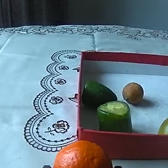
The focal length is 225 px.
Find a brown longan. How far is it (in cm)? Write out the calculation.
Location: (132, 93)
Endpoints: (125, 86), (141, 100)
Apparent size = √((141 - 125)² + (100 - 86)²) = 21 px
Physical size ≈ 2.6 cm
Depth = focal length · physical size / apparent size = 225 · 2.6 / 21 = 27.9 cm
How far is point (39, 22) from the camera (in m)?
1.134
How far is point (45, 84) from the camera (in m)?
0.313
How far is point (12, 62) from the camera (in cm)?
37.4
